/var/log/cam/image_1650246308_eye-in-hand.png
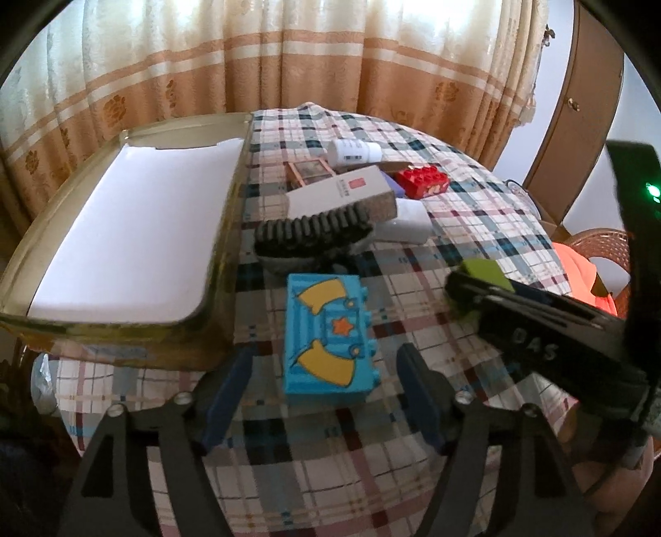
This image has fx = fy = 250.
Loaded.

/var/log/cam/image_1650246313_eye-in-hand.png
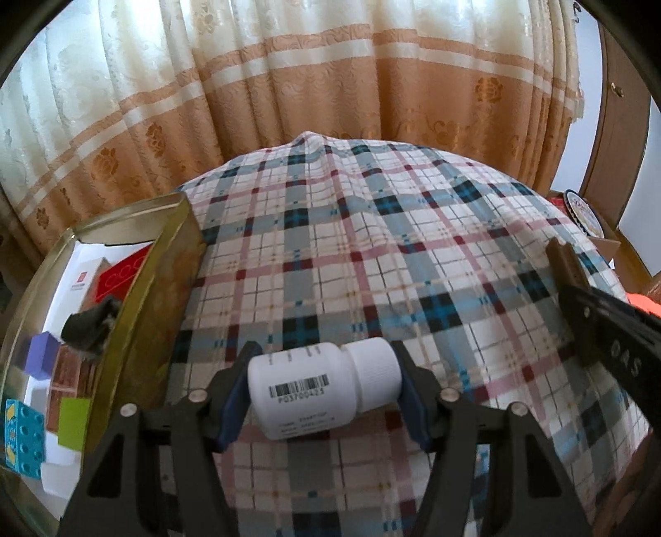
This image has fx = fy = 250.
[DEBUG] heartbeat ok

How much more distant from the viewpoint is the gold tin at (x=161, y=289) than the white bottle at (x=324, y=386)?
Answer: 5.1 centimeters.
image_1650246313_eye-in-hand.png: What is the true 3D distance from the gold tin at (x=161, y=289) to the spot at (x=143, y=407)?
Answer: 7.1 centimeters.
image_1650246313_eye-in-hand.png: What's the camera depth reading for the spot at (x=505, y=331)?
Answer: 11.8 centimeters.
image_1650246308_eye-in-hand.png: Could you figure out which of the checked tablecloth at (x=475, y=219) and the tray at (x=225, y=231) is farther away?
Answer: The checked tablecloth.
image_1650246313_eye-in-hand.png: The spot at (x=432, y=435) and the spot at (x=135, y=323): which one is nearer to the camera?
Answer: The spot at (x=432, y=435).
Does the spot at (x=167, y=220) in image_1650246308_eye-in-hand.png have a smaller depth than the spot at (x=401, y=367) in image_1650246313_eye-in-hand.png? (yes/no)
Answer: No.
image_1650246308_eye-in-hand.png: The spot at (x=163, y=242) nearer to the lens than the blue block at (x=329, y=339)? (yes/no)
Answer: No.
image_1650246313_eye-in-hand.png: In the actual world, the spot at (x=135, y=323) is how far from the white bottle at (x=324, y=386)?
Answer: 10.1 centimeters.
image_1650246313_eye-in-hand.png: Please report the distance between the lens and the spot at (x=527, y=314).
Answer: 12.1 centimeters.
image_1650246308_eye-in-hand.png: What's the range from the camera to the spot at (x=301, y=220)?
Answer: 14.6 centimeters.
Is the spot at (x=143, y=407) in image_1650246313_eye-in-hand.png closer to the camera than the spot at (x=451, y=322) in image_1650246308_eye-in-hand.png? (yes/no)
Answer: Yes.
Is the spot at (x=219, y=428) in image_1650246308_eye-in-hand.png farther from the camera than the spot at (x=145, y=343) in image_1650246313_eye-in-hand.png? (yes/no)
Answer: No.
